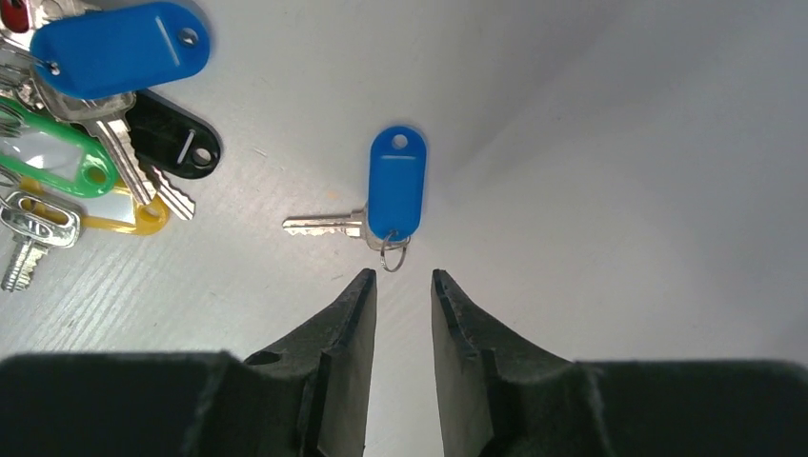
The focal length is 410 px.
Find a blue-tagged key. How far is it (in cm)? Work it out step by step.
Position in the image: (111, 52)
Endpoints: (36, 68), (206, 31)
Apparent span = sqrt((206 - 36)^2 + (68 - 31)^2) = 174 px
Physical span: about 5.2 cm
Depth = focal length * physical span / apparent span = 410 * 5.2 / 174 = 12.3 cm
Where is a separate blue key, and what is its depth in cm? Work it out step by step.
Position in the image: (399, 145)
Endpoints: (393, 241), (400, 126)
Apparent span = sqrt((400 - 393)^2 + (241 - 126)^2) = 115 px
Physical span: about 4.9 cm
Depth = focal length * physical span / apparent span = 410 * 4.9 / 115 = 17.5 cm
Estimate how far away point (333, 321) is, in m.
0.093
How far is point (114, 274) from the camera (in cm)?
17.4
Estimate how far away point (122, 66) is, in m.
0.130
